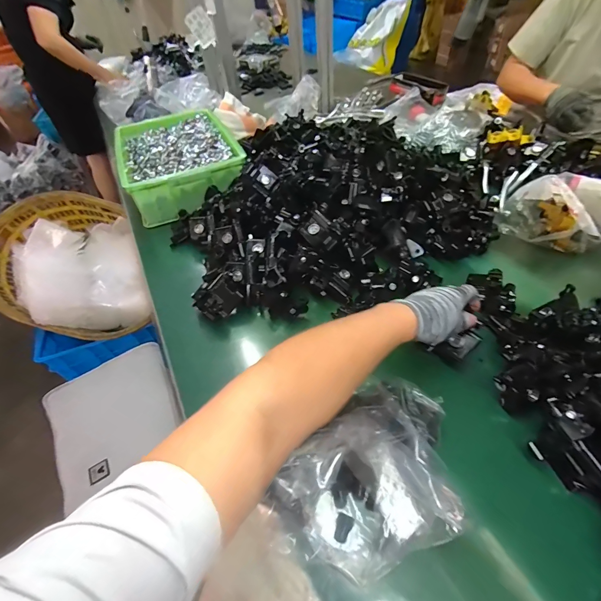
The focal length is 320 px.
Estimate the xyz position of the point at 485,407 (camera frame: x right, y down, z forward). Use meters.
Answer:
(0.263, 0.152, 0.460)

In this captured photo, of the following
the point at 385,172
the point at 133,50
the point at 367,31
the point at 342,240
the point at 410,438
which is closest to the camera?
the point at 410,438

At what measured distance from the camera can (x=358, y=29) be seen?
7.366ft

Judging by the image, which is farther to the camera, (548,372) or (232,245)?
(232,245)

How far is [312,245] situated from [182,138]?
0.61 meters

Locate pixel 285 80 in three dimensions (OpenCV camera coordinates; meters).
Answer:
(-0.071, -1.019, 1.506)

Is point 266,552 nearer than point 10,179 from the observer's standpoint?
Yes

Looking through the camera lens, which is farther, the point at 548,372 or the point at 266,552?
the point at 548,372

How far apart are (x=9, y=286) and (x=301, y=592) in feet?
4.29

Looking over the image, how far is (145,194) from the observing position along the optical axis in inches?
29.41

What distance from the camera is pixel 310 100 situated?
1.06 metres

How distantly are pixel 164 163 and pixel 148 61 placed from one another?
1.830 feet

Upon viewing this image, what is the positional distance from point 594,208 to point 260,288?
63.2cm

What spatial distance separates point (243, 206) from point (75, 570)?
57.5 centimetres

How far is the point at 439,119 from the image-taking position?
2.784 ft

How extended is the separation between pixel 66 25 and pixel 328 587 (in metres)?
2.08

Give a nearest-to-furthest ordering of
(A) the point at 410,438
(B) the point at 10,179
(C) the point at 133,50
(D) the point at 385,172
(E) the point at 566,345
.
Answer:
(A) the point at 410,438 < (E) the point at 566,345 < (D) the point at 385,172 < (B) the point at 10,179 < (C) the point at 133,50

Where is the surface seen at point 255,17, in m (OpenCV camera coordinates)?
(-0.263, -1.641, 1.885)

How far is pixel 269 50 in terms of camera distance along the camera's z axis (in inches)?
73.66

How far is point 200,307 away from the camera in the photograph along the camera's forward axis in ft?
1.83

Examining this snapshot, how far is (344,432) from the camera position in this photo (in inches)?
12.87

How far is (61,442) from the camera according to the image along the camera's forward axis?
2.634ft

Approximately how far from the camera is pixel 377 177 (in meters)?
0.65
